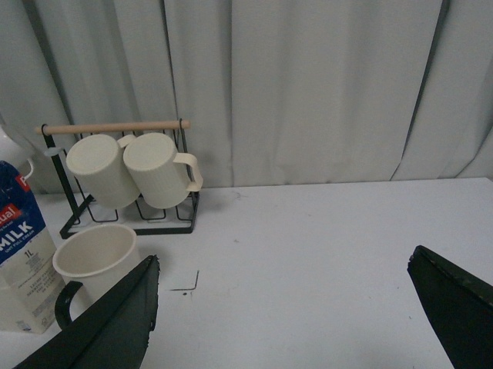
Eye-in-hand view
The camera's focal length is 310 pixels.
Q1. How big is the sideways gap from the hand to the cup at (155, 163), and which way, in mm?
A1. Left: 136 millimetres

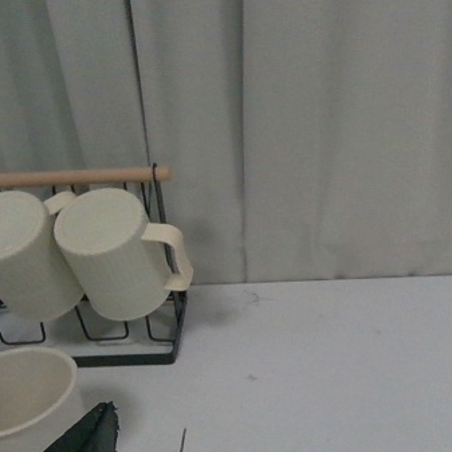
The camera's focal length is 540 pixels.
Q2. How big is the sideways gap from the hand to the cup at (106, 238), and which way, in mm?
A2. Left: 140 millimetres

